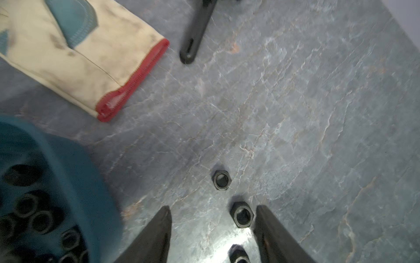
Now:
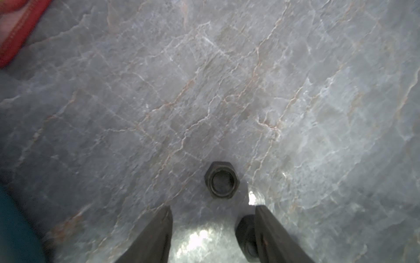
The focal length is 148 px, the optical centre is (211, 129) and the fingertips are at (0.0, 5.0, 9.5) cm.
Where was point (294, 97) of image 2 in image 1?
[260, 134]
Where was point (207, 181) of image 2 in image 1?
[214, 181]
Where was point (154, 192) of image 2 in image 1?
[183, 188]
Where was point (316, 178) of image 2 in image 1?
[276, 180]
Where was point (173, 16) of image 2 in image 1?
[195, 94]
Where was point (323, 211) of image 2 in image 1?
[283, 202]
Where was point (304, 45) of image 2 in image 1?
[264, 106]
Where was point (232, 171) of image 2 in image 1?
[228, 176]
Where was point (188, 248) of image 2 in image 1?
[202, 224]
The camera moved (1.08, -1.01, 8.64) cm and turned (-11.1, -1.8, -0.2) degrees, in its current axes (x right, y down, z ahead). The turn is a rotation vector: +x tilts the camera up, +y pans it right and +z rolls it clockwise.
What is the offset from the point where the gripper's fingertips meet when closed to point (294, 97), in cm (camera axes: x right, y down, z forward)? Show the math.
In image 1: (260, 134)
Lens distortion: small
With the camera's turn undone = (260, 134) rotated by (11.1, 1.8, 0.2) degrees = (266, 105)
Disparity in x = 266 − 294 = -28 px
Pixels from centre = 266 − 211 = 55 px
Depth = (focal length × move right − pixels from centre × move ahead) / disparity = (148 × 1.08 − 55 × 8.64) / (-28) = (159.84 − 475.2) / (-28) = -315.36 / (-28) = 11.3 cm
Right of the camera = (x − centre x) × depth / focal length = (294 − 211) × 11.3 / 148 = 6.3 cm
Down from the camera = (y − centre y) × depth / focal length = (97 − 129) × 11.3 / 148 = -2.4 cm
From the fingertips = (right, down, depth) − fingertips = (6.3, -2.4, 11.3) − (0.0, 5.0, 9.5) = (6.3, -7.4, 1.8) cm
If I closed now, would that point be between the fingertips? no
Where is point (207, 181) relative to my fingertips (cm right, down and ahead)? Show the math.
In image 1: (214, 181)
Lens distortion: small, but non-square pixels can throw off triangulation
Depth by eye ≈ 9.8 cm
Right of the camera ≈ -0.2 cm
Down from the camera ≈ 3.2 cm
From the fingertips = (right, down, depth) − fingertips = (-0.2, 3.2, 9.8) − (0.0, 5.0, 9.5) = (-0.2, -1.8, 0.3) cm
If I closed now, would that point be between the fingertips? maybe
